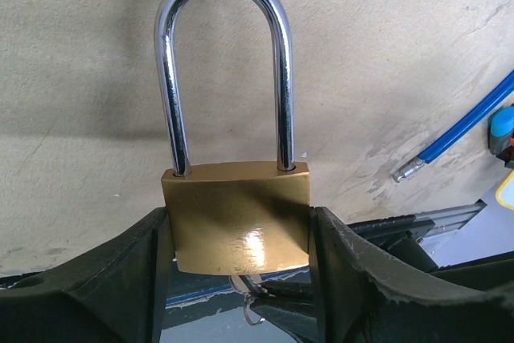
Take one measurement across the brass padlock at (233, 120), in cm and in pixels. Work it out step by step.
Physical size ≈ 4.5 cm
Edges: (167, 124), (291, 117)
Size in the image = √((291 - 167)² + (124 - 117)²) = 124 px
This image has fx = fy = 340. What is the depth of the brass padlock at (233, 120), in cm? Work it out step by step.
Distance = focal length · physical size / size in the image = 340 · 4.5 / 124 = 12.3 cm
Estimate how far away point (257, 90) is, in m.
0.179
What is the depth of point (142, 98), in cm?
14.9
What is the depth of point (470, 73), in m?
0.275
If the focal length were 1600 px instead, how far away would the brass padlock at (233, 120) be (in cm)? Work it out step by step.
Distance = focal length · physical size / size in the image = 1600 · 4.5 / 124 = 58.1 cm
